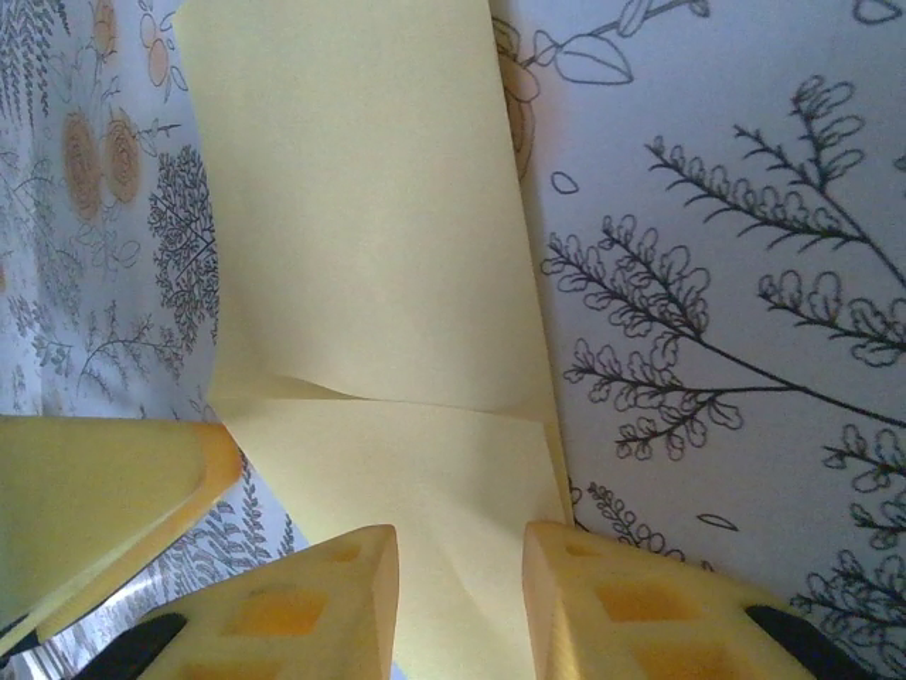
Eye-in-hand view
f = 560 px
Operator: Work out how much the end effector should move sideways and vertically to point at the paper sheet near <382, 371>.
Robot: left: 0.6 inches and up: 0.8 inches
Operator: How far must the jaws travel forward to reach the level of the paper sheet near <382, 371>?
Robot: around 1.1 inches
